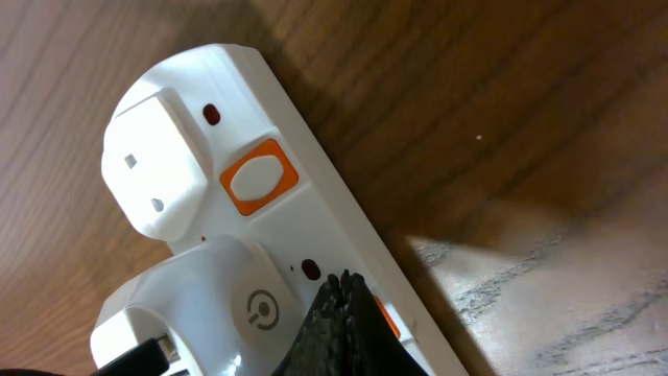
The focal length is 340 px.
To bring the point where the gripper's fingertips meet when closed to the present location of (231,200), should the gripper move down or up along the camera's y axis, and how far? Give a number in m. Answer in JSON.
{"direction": "up", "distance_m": 0.031}

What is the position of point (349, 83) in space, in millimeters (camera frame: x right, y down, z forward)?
(6, -32, 103)

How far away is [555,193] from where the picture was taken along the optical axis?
0.087 metres

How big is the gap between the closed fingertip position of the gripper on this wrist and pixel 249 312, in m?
0.026

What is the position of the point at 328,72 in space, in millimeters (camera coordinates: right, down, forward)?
(-1, -36, 106)

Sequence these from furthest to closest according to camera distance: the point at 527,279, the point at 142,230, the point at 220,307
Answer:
the point at 142,230
the point at 527,279
the point at 220,307

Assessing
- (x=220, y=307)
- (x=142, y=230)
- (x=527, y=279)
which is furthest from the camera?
(x=142, y=230)

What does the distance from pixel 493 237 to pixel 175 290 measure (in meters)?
0.085

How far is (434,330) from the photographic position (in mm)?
107

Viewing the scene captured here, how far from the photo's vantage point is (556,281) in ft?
0.302

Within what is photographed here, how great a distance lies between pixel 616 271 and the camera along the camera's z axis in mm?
85

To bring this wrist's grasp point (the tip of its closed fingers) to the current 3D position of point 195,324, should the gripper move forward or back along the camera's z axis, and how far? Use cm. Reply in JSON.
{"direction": "back", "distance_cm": 2.1}

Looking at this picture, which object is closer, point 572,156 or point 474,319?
point 572,156

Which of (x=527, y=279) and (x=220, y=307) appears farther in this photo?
(x=527, y=279)

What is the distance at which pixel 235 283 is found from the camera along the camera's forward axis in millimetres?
79

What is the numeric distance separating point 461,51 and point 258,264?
0.076 m

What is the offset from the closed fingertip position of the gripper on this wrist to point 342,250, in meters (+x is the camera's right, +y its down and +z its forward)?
(0.004, -0.017, 0.003)

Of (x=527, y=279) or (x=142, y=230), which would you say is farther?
(x=142, y=230)

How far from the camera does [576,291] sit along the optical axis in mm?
91

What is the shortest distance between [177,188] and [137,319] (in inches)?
1.60

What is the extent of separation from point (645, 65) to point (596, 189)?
0.095 feet

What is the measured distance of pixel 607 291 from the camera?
3.44 inches

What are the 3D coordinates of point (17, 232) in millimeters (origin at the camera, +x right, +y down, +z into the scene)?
(-229, 33, 245)

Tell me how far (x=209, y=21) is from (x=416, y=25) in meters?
0.075

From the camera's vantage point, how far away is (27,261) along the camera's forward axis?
0.250 m

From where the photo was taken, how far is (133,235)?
17.9 centimetres

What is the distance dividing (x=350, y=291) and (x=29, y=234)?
0.864 ft
